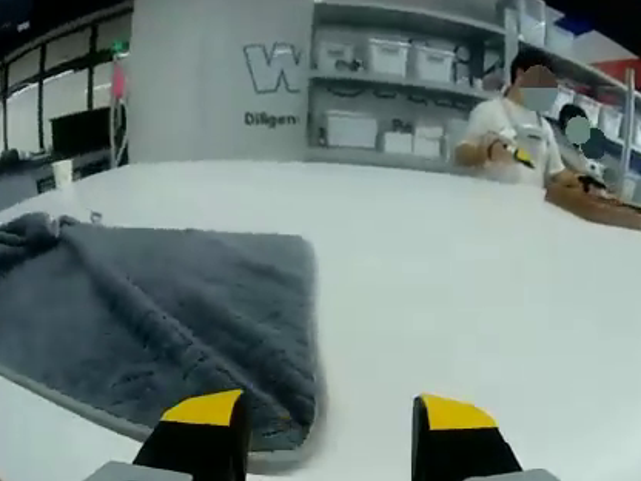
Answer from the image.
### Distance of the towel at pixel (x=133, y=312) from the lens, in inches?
around 8.9 in

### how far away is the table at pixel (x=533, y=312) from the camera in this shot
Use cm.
around 27.6 cm

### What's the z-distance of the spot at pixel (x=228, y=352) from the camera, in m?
around 0.204 m

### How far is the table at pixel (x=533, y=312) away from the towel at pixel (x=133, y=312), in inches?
around 14.6 in

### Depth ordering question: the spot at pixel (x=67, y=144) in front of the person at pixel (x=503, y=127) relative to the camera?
nope

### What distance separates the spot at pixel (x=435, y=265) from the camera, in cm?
around 37.4 cm

